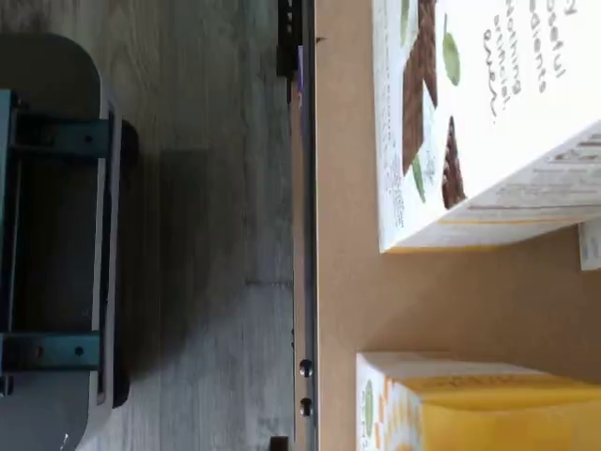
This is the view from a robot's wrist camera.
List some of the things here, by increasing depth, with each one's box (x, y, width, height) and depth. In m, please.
yellow and white box: [373, 0, 228, 252]; 0.118 m
yellow and white box: [356, 352, 245, 99]; 0.143 m

